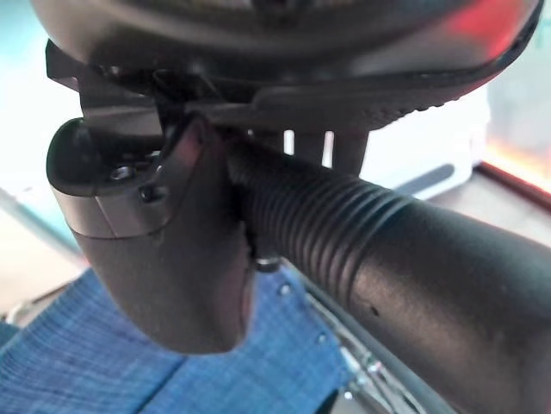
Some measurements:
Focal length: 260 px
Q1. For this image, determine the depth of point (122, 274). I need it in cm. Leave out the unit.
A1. 6.7

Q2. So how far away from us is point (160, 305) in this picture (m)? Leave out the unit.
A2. 0.073

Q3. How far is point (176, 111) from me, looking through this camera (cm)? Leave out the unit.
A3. 6.0

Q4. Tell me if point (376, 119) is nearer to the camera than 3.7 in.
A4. yep

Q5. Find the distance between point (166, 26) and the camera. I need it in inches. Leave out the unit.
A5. 1.7

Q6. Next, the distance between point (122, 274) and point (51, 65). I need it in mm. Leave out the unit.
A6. 49

